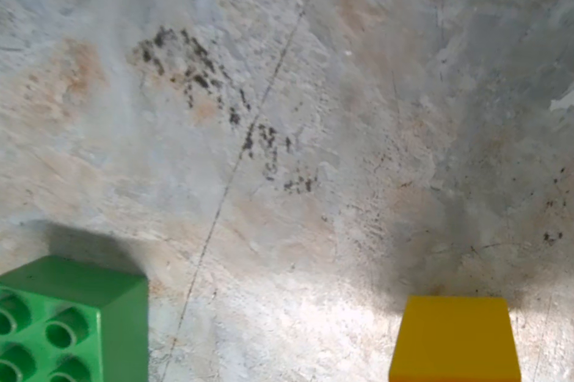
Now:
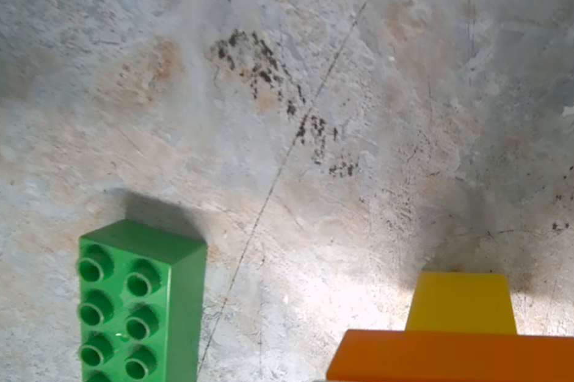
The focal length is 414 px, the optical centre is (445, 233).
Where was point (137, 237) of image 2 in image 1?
[62, 276]
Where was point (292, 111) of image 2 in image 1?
[235, 120]
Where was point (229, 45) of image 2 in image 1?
[155, 46]
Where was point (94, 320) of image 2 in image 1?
[10, 378]
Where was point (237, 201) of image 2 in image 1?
[179, 227]
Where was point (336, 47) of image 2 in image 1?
[282, 42]
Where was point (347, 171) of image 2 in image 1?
[304, 187]
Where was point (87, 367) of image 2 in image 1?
out of view
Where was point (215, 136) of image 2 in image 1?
[148, 154]
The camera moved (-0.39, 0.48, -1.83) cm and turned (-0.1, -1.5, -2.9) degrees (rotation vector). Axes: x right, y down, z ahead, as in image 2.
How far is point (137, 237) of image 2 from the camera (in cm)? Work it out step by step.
Match in image 1: (62, 276)
Lens distortion: small
With the camera's turn undone = (62, 276) rotated by (0.1, 1.5, 2.9) degrees = (80, 256)
Parallax in x = 80 - 137 = -57 px
Pixels from centre = 80 - 445 = -365 px
Depth = (focal length · move right - pixels from centre · move ahead) / parallax = (414 · (-0.39) - (-365) · (-1.83)) / (-57) = (-161.46 - 667.95) / (-57) = -829.41 / (-57) = 14.6 cm
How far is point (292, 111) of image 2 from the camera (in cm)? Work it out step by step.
Match in image 1: (235, 120)
Lens distortion: small, but non-square pixels can throw off triangulation
Estimated depth ≈ 13.6 cm
